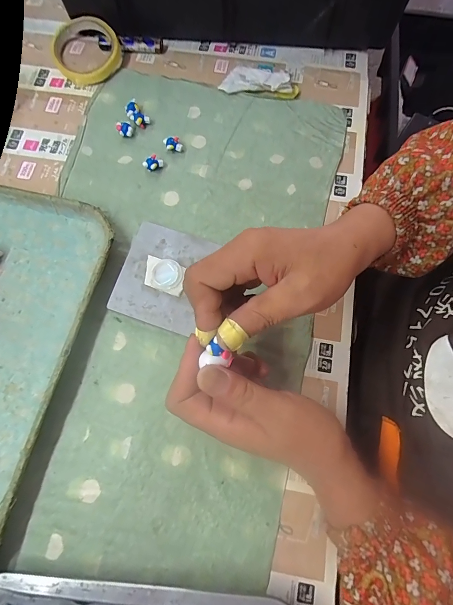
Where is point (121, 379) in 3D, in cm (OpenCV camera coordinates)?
(-9.7, 7.1, 29.9)

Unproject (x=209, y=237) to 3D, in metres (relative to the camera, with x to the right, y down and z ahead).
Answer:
(-0.018, -0.068, 0.341)

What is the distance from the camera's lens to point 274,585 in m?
0.252

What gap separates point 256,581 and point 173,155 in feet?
1.344

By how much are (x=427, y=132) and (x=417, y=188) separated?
105 mm

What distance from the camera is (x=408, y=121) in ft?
2.283

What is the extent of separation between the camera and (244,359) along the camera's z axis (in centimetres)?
26.5

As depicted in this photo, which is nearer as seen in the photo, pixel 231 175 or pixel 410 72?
pixel 231 175

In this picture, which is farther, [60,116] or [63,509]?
[60,116]

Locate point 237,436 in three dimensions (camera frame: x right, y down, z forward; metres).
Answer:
(0.008, 0.092, 0.221)

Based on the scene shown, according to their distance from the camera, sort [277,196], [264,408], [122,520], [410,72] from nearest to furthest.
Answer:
[264,408] < [122,520] < [277,196] < [410,72]

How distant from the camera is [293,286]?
0.206 meters

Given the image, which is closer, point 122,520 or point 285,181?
point 122,520

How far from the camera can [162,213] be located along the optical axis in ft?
1.141

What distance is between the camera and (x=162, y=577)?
0.252 m

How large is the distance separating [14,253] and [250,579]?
0.364m

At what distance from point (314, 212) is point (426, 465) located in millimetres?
249

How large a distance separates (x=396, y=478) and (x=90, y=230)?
0.361 m

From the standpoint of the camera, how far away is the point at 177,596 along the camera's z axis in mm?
231

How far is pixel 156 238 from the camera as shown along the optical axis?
0.329 metres

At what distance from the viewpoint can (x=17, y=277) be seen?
0.323 metres

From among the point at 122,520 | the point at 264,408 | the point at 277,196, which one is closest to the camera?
the point at 264,408

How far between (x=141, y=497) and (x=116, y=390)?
3.60 inches
